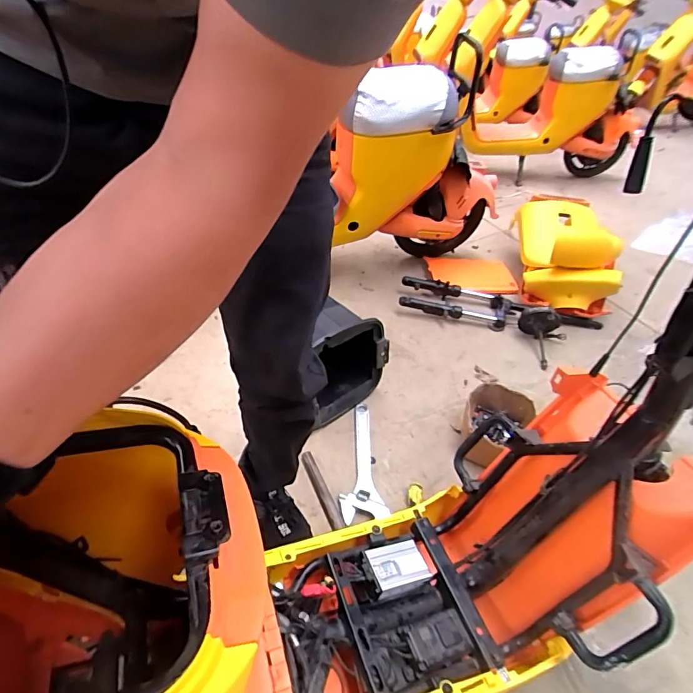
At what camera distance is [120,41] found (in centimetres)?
32.8

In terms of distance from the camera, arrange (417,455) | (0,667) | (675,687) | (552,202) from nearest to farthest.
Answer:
(0,667)
(675,687)
(417,455)
(552,202)

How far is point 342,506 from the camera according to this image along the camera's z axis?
2.924 feet

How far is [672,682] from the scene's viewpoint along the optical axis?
688 millimetres

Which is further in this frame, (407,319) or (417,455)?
(407,319)

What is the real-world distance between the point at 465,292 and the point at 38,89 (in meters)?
1.475

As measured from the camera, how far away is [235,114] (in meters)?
0.191

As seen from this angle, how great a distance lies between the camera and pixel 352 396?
44.75 inches

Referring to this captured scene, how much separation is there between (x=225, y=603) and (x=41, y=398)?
19.1 centimetres

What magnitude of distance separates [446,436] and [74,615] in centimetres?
80.4

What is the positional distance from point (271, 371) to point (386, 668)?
1.415 feet

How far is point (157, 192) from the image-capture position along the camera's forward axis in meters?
0.208

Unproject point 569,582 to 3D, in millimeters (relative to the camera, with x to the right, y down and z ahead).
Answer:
(323, 342, 615)

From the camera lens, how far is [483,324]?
1451 mm

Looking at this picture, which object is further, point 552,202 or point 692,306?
point 552,202

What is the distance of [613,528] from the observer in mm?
555

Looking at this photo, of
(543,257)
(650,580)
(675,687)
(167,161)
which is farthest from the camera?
(543,257)

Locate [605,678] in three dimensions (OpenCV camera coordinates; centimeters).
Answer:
(41.8, 53.8, 68.7)

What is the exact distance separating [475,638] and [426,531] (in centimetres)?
16.7

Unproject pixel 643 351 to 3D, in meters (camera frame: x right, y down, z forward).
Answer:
(0.966, 0.017, 1.379)

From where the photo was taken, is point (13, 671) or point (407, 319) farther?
point (407, 319)

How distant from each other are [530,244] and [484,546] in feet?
4.059

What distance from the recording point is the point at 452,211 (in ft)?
5.215
